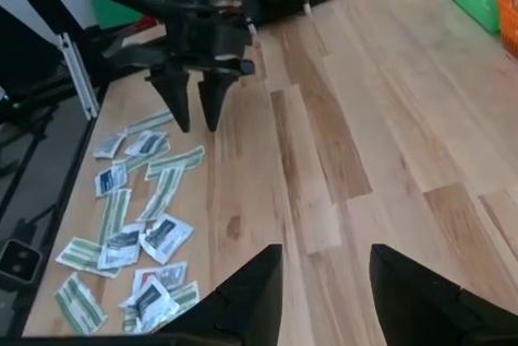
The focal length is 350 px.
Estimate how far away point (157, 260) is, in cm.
38.2
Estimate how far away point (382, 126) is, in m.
0.414
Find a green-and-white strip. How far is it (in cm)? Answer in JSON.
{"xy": [188, 159], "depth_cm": 47.5}
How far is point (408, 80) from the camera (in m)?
0.451
